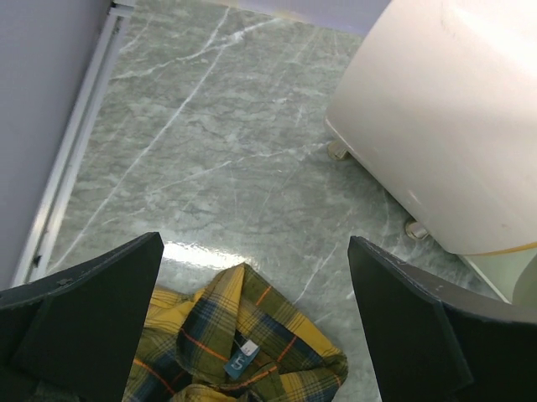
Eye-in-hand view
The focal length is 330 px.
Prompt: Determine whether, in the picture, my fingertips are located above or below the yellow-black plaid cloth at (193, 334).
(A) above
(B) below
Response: (A)

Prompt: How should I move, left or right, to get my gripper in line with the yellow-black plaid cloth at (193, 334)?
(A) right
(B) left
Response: (B)

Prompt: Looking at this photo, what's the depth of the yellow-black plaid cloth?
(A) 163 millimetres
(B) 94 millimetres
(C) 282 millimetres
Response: (C)

